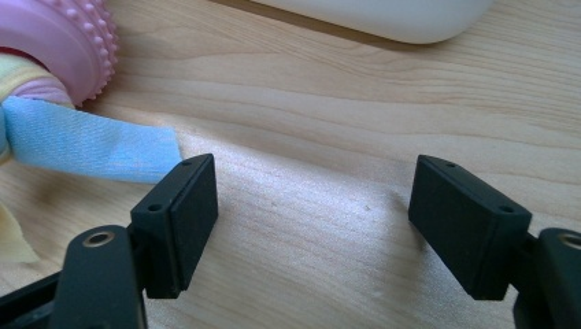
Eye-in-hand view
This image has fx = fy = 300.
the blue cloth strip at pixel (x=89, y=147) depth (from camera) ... 93mm.
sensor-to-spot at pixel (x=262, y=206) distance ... 105mm.
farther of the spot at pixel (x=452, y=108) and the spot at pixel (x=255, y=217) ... The spot at pixel (x=452, y=108).
